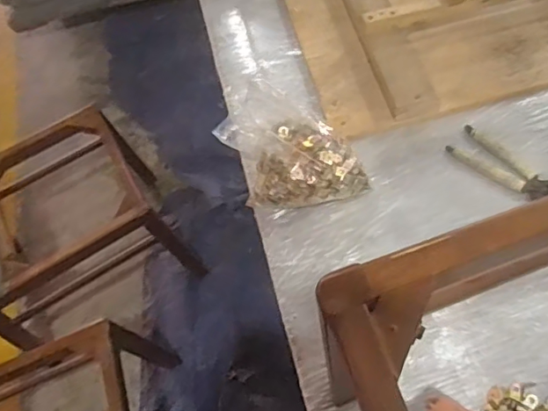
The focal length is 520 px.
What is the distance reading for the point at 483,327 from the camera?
0.759 meters

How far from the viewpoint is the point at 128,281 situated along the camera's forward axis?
1749 mm

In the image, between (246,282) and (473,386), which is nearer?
(473,386)

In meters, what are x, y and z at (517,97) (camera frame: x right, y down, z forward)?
(0.470, -0.207, 0.931)

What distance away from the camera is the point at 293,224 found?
90.4 centimetres

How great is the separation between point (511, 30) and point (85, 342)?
45.56 inches

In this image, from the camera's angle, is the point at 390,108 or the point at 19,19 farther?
the point at 19,19

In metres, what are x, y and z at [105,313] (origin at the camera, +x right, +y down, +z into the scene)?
(-0.491, 0.315, 1.702)

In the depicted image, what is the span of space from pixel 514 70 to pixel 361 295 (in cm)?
77.3

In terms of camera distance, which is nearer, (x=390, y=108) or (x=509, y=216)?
(x=509, y=216)

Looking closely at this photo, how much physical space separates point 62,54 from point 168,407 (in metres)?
1.533

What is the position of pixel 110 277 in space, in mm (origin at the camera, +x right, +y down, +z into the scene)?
(-498, 217, 1765)

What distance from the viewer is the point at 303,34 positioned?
107.4 cm

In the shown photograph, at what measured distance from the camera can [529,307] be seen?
0.764 metres

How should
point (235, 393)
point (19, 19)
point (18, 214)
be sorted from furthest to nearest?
point (19, 19) → point (18, 214) → point (235, 393)

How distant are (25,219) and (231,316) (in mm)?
834

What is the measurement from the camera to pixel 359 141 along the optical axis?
947 mm

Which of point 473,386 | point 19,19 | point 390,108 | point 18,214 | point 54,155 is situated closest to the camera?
point 473,386

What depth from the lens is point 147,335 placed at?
1679 millimetres

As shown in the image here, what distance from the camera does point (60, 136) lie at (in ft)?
5.168

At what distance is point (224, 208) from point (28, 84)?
104.8cm

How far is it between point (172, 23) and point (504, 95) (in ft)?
5.448

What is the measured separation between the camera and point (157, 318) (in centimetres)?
169.3
